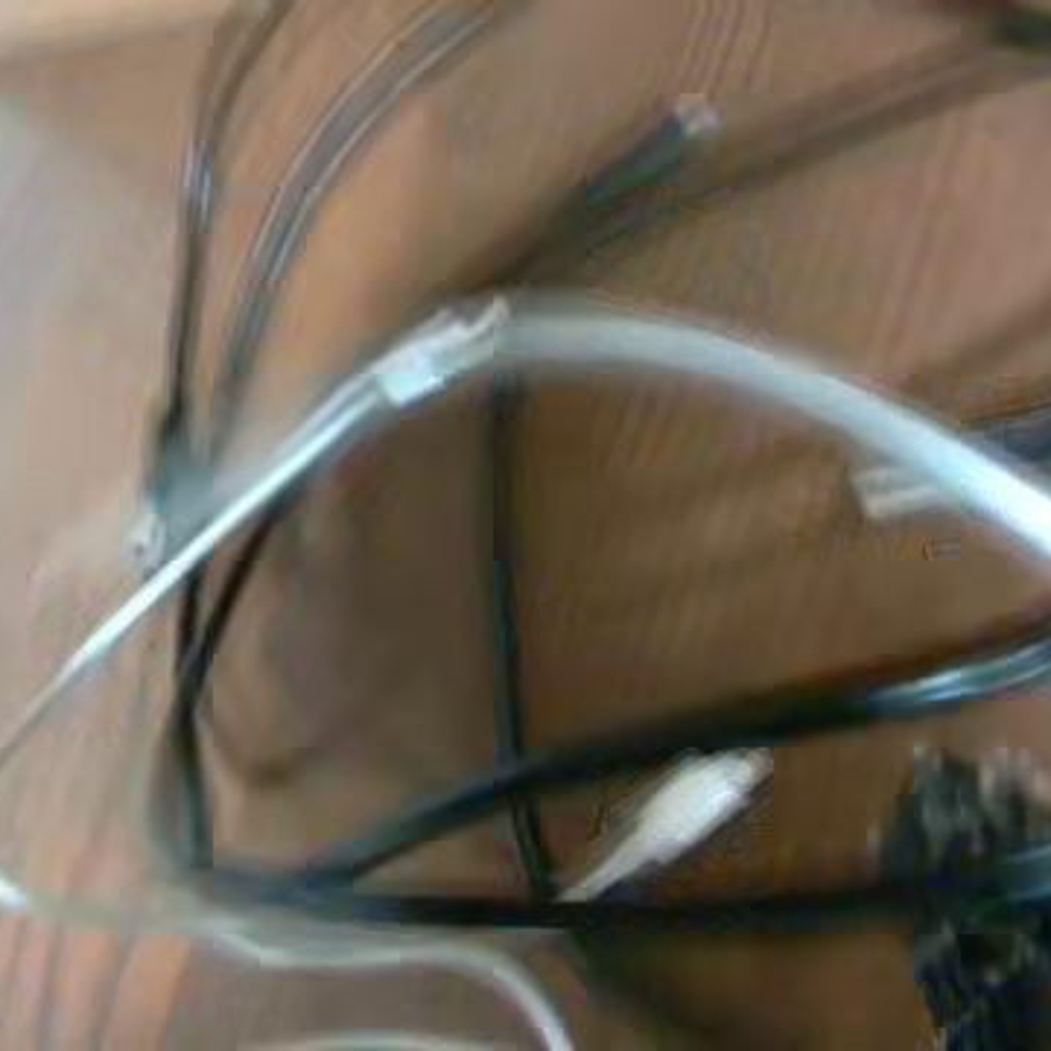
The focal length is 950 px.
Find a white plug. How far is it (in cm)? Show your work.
Location: (664, 818)
Endpoints: (564, 892), (761, 750)
Size in pixels = sqrt((761 - 564)^2 + (892 - 750)^2) = 243 px
Physical size: about 4.2 cm
Depth = focal length * physical size / size in pixels = 950 * 4.2 / 243 = 16.4 cm
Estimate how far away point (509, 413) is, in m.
0.20
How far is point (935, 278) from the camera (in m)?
0.16
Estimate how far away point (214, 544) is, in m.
0.25
